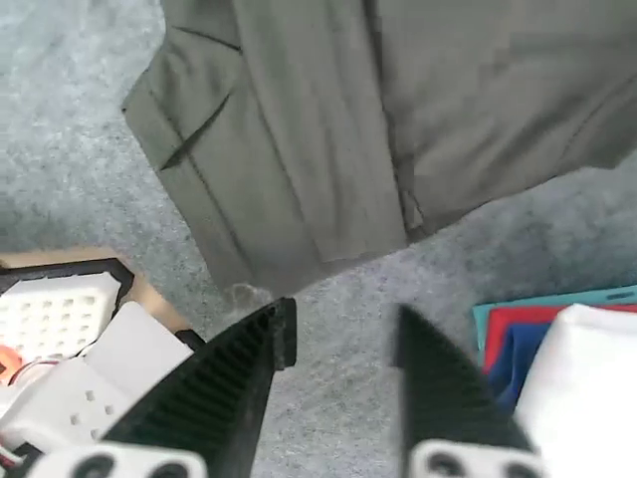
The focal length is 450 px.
The surface at (374,399) sits deeper in the scene than the surface at (579,105), by 0.072 m.
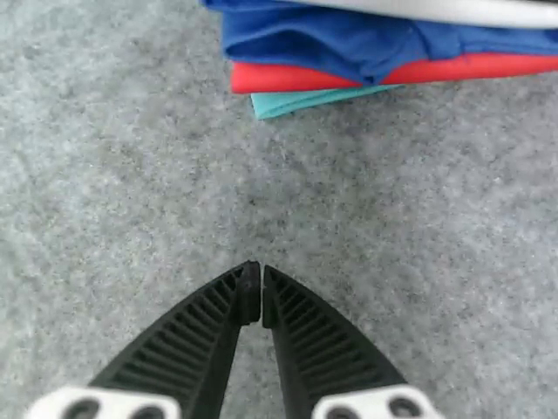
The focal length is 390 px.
The surface at (76,83) sits deeper in the scene than the surface at (252,284), by 0.029 m.
